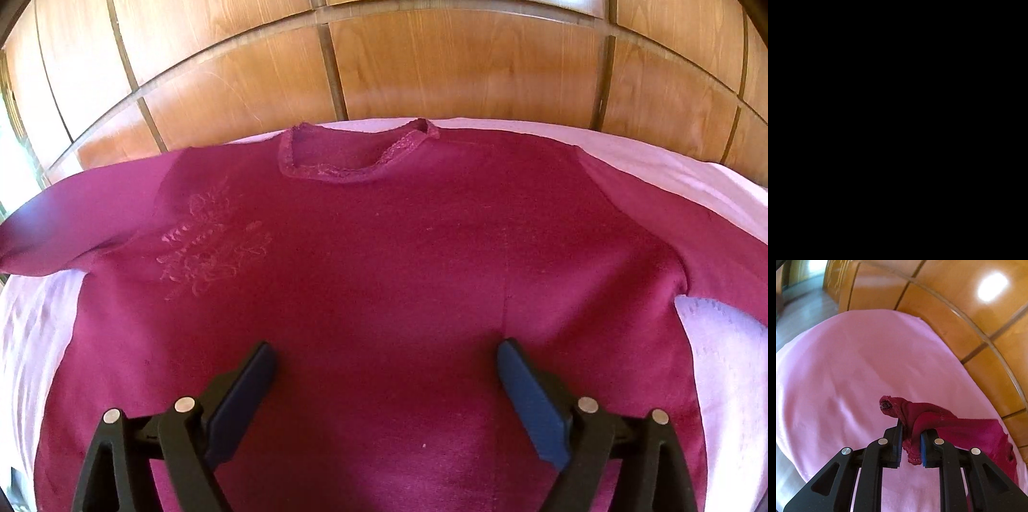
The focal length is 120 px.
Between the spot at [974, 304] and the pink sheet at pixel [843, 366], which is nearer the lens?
the pink sheet at pixel [843, 366]
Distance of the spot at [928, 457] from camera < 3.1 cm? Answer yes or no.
no
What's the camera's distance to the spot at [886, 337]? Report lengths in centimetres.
33.4 cm
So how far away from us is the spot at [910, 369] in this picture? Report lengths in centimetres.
31.6 cm
